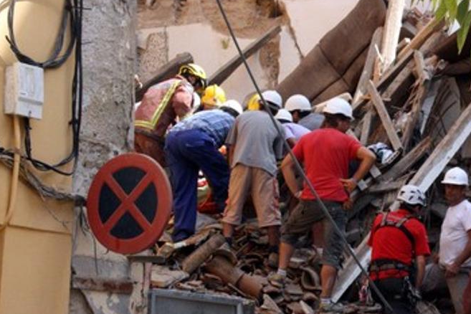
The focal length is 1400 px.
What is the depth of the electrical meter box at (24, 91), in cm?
878.1
